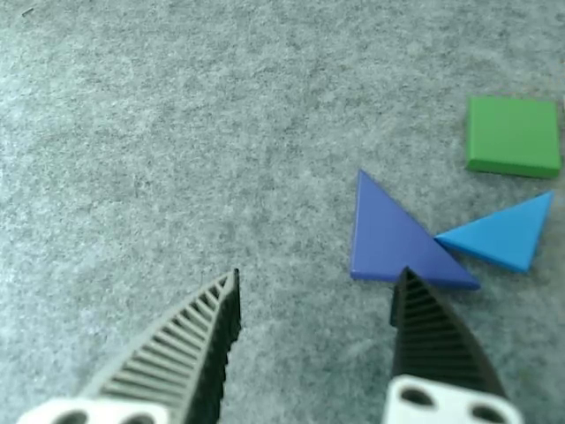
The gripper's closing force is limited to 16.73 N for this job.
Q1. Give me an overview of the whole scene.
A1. Three flat coloured pieces lie on the right side of a grey, felt-like surface: a dark blue triangle, a lighter blue triangle and a green square. The two triangles are touching or nearly touching, with the green square above them. Two dark gripper fingers reach in from the bottom of the view.

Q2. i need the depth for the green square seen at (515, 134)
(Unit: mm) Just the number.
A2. 148

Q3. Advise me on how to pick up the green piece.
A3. Grip it gently by two opposite sides and lift it straight up.

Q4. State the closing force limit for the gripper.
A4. 16.73 N

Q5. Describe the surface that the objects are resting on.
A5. Grey, felt-like fabric

